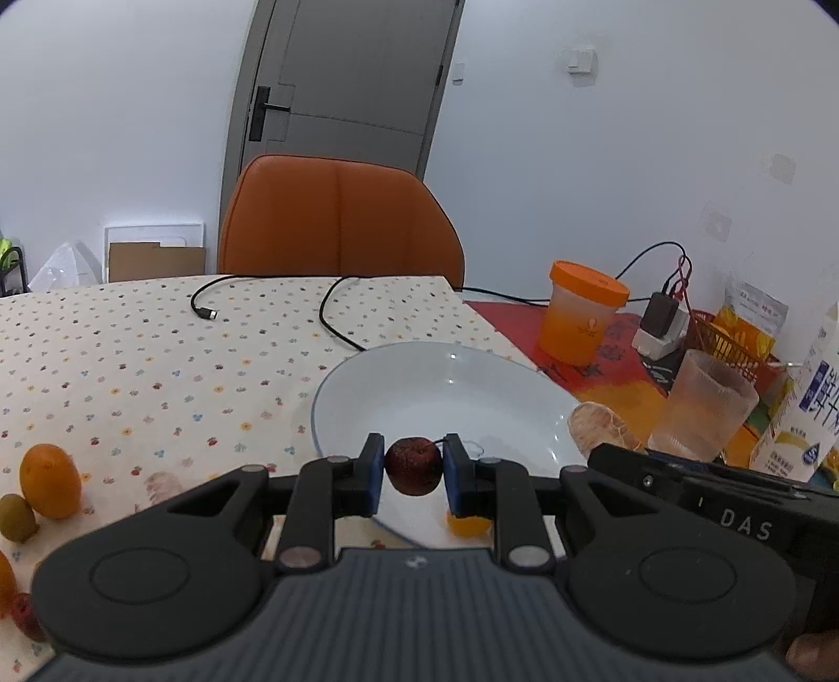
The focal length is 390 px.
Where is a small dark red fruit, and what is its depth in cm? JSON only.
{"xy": [412, 460], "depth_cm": 13.0}
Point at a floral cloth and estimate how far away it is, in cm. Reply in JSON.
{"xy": [158, 398], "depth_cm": 23.8}
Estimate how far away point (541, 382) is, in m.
0.308
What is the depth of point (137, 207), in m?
1.195
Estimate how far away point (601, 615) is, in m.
0.042
